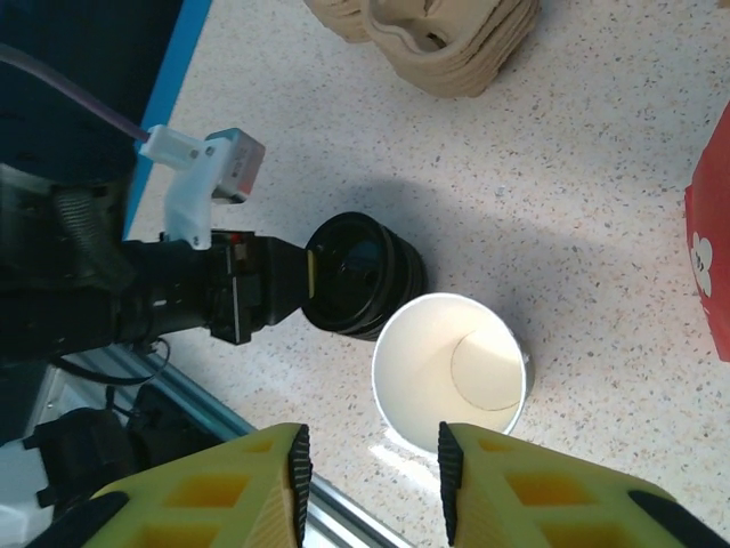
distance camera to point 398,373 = 28.1cm
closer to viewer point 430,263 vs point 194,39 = Point 430,263
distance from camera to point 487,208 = 35.6cm
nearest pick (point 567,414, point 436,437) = Point 436,437
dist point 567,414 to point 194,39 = 62.0cm
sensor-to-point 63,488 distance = 33.8cm
